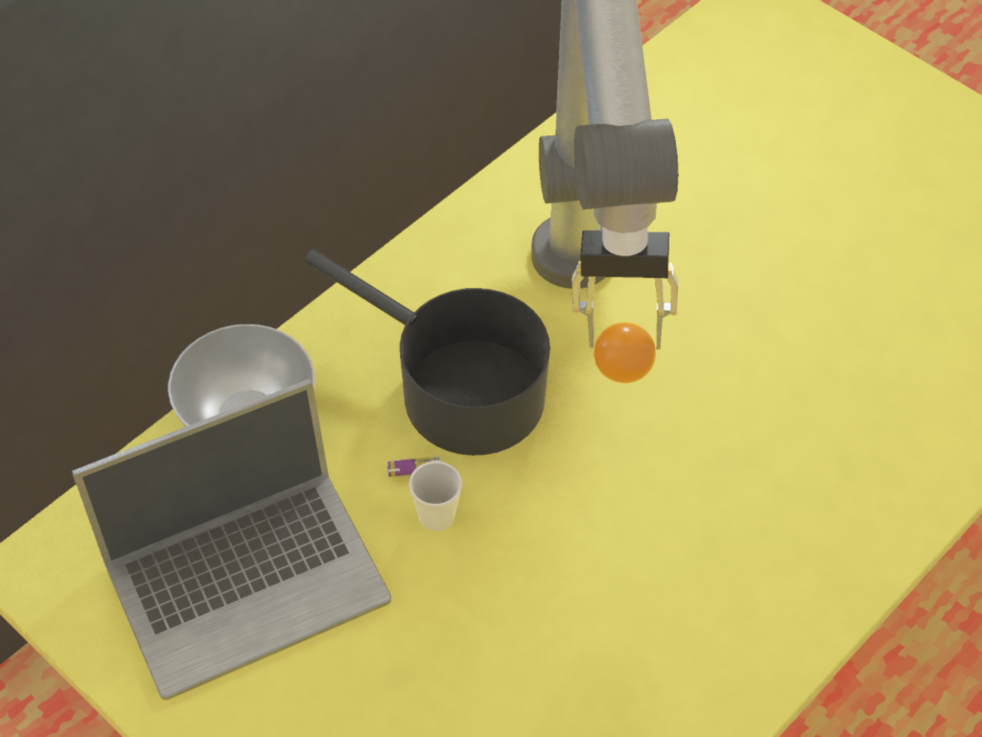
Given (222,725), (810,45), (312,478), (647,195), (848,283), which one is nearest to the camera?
(647,195)

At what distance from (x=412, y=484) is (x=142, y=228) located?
660 millimetres

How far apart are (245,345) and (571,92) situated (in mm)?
567

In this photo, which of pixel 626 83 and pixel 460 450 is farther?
pixel 460 450

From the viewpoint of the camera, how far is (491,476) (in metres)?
2.31

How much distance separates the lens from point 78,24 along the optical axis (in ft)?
7.34

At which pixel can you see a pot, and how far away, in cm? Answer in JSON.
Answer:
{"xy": [464, 363], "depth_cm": 241.8}

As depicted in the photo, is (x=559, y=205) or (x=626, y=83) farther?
(x=559, y=205)

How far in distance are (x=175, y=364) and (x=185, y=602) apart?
13.09 inches

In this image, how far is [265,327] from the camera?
2.36m

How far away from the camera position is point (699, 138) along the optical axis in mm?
2682

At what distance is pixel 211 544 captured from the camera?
2231 mm

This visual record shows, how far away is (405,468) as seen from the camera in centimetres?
229.6

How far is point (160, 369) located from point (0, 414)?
32.4cm

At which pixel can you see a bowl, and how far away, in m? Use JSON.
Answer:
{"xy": [235, 369], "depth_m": 2.389}

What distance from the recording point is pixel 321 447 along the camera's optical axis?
2.25 meters

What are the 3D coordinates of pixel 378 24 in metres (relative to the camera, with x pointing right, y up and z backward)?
(-0.178, 0.543, -2.740)

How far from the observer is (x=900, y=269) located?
253.1 cm

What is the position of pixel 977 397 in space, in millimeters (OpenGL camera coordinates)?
(672, -40, -2395)
